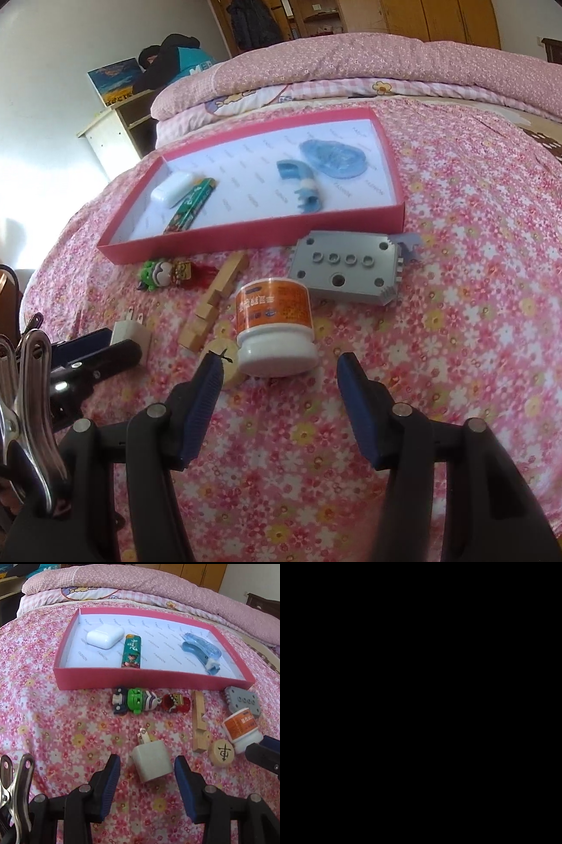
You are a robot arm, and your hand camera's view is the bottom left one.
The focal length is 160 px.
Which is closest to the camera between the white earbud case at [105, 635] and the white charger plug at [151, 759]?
white charger plug

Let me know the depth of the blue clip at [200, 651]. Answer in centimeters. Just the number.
23.0

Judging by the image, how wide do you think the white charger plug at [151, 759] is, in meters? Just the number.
0.029

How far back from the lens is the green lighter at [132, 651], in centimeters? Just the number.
18.7

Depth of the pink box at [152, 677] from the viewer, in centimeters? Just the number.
15.8

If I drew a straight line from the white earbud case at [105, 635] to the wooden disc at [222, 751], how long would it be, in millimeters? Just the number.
200

